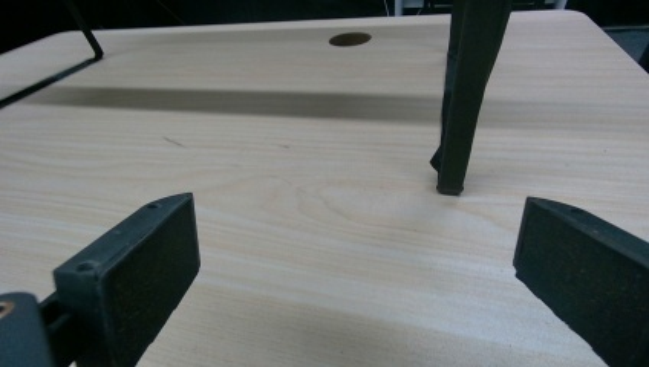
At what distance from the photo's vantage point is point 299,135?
0.785 ft

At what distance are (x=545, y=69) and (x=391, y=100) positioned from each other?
13.5 centimetres

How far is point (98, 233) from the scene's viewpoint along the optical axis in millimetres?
185

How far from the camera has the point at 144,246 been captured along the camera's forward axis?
66 mm

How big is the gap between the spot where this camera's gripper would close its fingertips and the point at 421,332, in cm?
5.9

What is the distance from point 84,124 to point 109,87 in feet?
0.27

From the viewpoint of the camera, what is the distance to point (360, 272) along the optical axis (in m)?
0.15

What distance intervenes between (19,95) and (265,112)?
302 mm

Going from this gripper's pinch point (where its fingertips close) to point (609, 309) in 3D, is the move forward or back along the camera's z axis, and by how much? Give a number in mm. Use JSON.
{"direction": "back", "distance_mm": 47}

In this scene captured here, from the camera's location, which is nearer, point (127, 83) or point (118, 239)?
point (118, 239)

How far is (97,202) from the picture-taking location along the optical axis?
20.7 centimetres

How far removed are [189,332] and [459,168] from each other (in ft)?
0.47

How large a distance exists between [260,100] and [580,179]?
234mm

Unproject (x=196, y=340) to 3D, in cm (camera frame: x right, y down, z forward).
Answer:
(-5.1, 6.3, 13.2)

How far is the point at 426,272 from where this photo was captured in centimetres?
14.4

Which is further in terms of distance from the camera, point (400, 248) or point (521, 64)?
point (521, 64)

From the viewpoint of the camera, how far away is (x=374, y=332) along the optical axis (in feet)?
0.42

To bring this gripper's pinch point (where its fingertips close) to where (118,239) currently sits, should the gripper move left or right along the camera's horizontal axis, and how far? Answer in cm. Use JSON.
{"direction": "left", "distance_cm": 4.9}

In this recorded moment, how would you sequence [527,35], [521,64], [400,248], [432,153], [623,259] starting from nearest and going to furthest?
[623,259] < [400,248] < [432,153] < [521,64] < [527,35]

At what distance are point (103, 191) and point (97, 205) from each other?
0.01 m

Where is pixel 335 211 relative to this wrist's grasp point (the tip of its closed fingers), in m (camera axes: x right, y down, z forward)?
(-0.002, 0.009, 0.066)

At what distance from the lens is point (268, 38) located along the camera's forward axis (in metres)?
0.42

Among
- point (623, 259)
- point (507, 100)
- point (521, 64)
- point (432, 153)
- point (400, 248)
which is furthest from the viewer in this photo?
point (521, 64)

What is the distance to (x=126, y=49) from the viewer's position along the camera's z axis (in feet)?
1.52

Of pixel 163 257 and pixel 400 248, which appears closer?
pixel 163 257

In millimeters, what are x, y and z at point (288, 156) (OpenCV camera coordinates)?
(-23, -17, 221)

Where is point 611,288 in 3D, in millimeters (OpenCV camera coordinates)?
(57, 21, 65)
